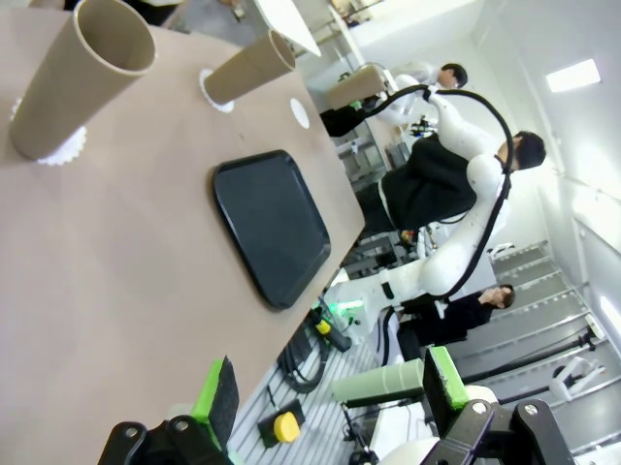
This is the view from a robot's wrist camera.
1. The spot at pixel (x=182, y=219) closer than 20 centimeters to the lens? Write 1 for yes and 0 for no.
0
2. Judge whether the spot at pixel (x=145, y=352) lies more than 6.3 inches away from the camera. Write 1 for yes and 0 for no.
1
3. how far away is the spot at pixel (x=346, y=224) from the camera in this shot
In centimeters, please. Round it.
103 centimeters
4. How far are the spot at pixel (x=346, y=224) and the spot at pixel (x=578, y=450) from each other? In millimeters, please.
2902 millimeters
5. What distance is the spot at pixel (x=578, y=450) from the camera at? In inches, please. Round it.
74 inches
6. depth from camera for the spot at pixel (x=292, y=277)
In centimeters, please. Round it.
65 centimeters
